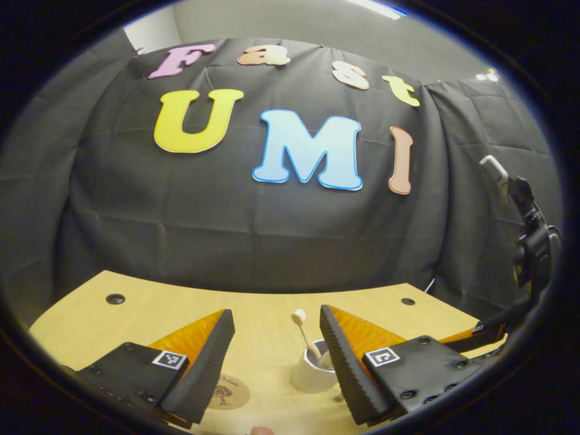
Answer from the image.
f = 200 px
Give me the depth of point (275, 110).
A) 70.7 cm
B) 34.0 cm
A

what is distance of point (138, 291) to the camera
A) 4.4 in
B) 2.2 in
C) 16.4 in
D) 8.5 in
C

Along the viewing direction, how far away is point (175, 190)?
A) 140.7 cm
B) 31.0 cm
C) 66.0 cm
C

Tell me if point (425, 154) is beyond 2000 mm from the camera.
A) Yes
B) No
B

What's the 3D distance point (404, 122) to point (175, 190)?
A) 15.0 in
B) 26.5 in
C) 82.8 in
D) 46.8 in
D

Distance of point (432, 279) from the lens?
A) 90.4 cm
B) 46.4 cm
A

